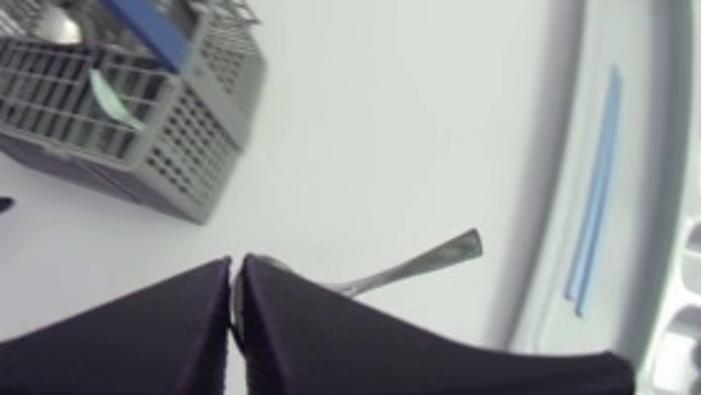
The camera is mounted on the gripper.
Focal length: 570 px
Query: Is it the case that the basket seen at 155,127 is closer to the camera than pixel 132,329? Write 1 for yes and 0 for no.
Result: 0
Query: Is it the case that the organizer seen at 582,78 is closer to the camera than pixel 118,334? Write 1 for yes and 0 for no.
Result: 0
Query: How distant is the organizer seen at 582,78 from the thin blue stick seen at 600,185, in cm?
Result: 7.5 centimetres
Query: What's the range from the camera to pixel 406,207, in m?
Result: 0.390 metres
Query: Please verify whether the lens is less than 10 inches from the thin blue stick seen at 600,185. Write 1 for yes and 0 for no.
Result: 0
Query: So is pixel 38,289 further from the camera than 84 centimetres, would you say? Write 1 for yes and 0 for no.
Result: 0
